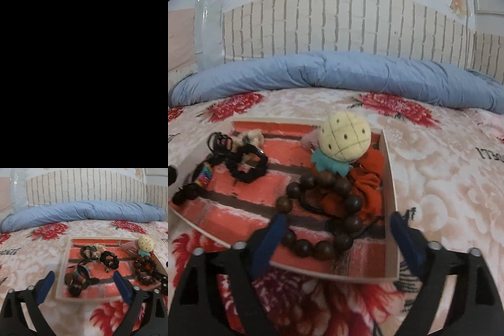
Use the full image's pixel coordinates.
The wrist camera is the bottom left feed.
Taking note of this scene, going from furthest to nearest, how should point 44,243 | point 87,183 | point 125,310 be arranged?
1. point 87,183
2. point 44,243
3. point 125,310

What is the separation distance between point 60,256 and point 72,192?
90.8 centimetres

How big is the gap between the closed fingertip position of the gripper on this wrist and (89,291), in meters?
0.074

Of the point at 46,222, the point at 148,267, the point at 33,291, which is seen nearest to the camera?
the point at 33,291

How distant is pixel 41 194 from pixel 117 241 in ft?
3.453

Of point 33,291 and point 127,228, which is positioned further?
point 127,228

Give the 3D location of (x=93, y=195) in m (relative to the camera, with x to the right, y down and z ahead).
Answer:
(0.121, -0.717, 0.830)

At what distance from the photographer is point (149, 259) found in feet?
0.630

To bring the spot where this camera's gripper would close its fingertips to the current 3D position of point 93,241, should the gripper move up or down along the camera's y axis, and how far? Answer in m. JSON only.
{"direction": "up", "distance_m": 0.077}

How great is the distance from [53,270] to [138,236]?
18.00 inches

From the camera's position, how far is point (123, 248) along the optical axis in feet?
0.918

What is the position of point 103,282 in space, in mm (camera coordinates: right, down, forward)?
(49, 78, 191)

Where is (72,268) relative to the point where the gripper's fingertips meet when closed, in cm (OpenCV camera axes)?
(-3.1, 1.6, 9.6)

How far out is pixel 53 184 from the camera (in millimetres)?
669

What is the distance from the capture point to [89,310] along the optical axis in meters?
0.134

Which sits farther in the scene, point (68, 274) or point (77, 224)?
point (77, 224)

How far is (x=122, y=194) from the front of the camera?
81.7 cm

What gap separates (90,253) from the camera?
252 millimetres

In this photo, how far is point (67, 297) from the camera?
15.9 cm

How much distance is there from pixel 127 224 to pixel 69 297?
64.1 cm

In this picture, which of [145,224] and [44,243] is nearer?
[44,243]

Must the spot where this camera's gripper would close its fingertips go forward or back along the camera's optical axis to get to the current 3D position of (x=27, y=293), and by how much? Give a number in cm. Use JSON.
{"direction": "back", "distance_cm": 7.4}

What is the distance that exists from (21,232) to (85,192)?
0.844 m

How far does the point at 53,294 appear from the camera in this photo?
0.530ft

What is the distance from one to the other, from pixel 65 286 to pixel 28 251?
0.819 ft

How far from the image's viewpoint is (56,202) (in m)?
0.831

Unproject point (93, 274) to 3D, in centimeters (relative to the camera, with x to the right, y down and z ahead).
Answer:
(2.5, 6.0, 21.3)
